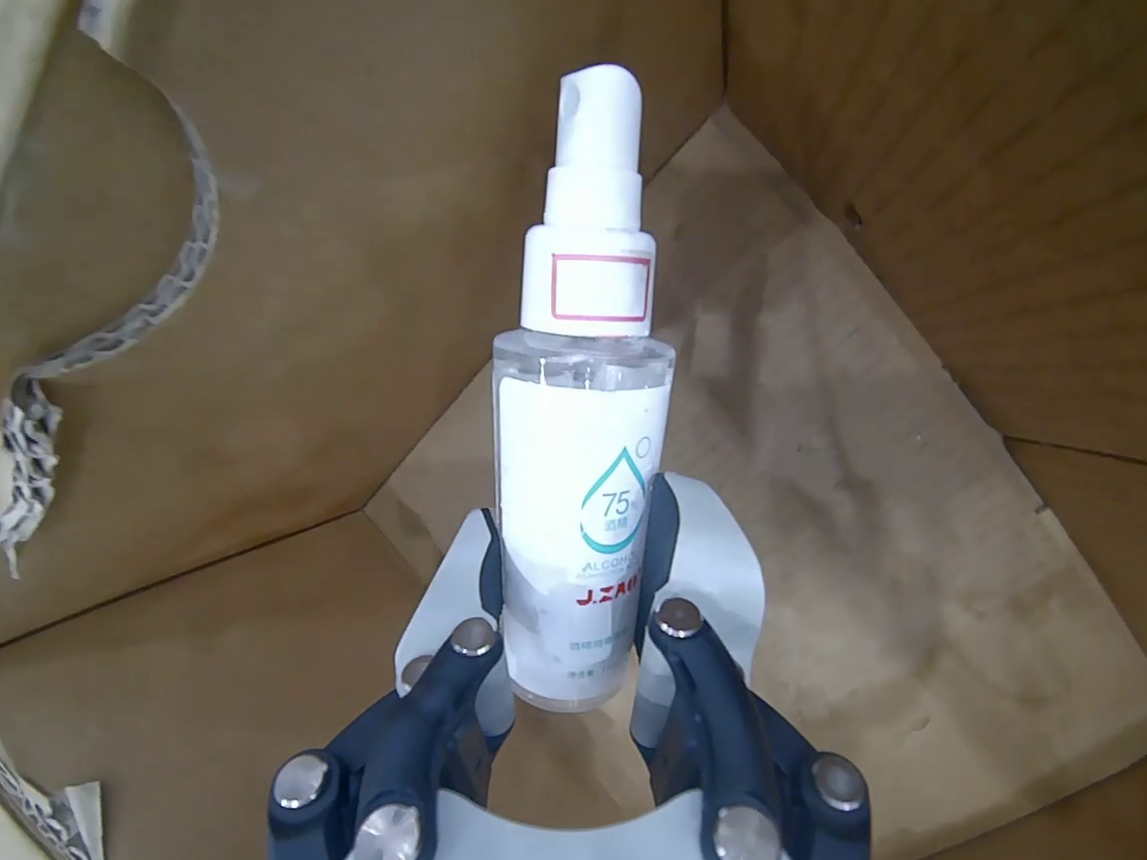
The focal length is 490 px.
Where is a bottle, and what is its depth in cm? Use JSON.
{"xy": [581, 387], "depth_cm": 8.8}
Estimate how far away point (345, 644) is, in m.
0.18
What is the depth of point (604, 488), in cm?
9.7
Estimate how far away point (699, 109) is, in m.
0.14
